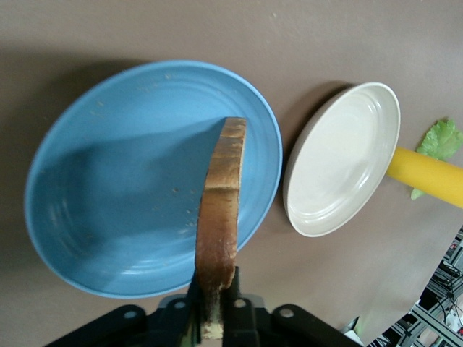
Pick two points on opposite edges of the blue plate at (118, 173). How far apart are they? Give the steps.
Real size ~ 19.0 cm
Edge pixels: (40, 254), (265, 100)
Size in pixels = sqrt((265 - 40)**2 + (254 - 100)**2) = 273 px
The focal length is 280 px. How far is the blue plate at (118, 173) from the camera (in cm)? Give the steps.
Depth = focal length * real size / size in pixels = 280 * 19.0 / 273 = 19.5 cm
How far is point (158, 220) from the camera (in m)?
0.242
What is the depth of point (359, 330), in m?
0.842
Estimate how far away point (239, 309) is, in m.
0.113
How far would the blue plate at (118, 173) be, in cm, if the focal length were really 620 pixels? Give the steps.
Depth = focal length * real size / size in pixels = 620 * 19.0 / 273 = 43.2 cm
